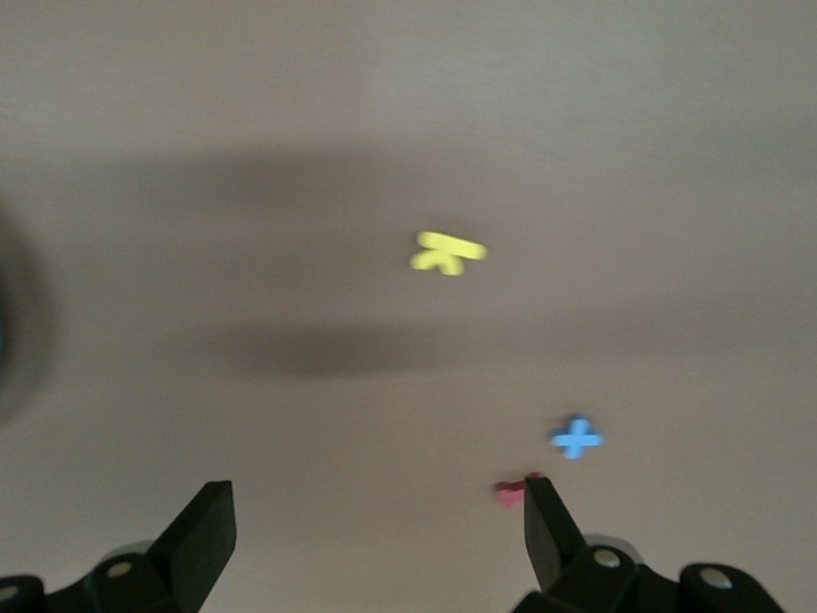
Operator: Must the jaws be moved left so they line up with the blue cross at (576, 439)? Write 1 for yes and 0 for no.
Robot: 0
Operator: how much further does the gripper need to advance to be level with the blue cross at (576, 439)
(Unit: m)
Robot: 0.145m.
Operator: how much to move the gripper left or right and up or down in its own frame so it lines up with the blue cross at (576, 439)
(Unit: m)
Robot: 0.118m right / 0.041m down.
